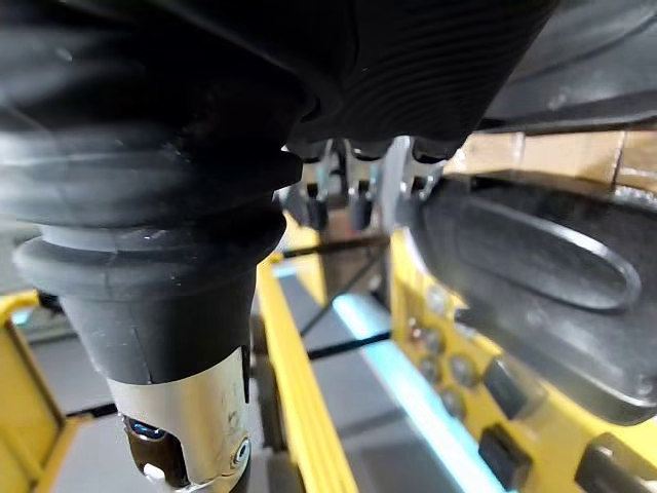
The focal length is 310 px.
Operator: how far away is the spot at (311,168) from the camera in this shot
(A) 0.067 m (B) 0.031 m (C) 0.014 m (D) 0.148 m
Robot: (D)
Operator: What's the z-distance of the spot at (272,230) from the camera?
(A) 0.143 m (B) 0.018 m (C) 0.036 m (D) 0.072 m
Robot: (D)
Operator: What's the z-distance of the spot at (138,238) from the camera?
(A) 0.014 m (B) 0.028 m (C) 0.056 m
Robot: (C)
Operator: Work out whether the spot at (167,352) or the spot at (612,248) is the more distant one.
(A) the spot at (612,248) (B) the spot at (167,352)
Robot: (A)
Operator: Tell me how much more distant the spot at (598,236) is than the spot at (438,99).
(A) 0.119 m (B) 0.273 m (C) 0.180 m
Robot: (A)
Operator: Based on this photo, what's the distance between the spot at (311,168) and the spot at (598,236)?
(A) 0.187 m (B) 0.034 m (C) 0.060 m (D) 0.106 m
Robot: (A)
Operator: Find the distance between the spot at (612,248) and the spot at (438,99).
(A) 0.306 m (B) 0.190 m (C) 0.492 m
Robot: (B)
